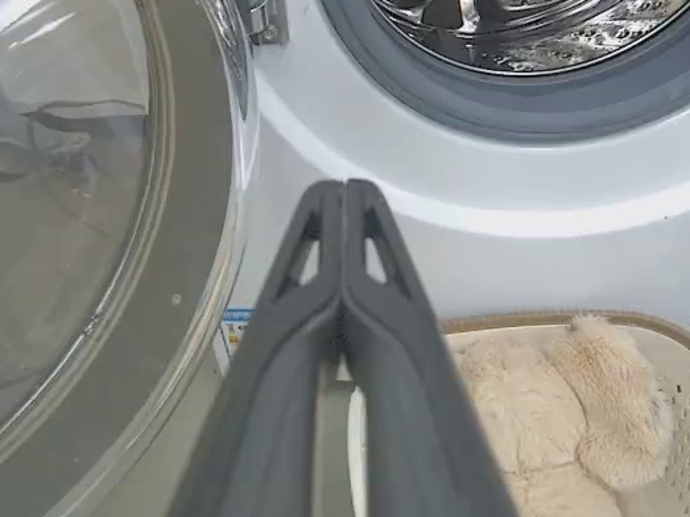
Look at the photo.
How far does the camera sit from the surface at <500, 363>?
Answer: 0.530 m
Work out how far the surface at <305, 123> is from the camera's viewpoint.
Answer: 0.488 m
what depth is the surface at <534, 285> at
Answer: 0.565 m
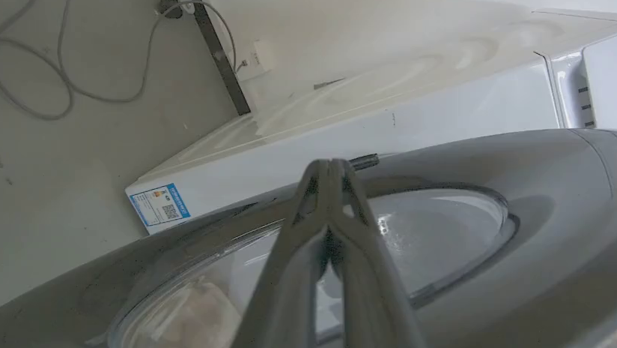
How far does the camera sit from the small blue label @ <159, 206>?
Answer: 0.684 m
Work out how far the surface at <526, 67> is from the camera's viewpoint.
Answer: 0.409 m
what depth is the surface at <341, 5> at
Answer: 0.937 m
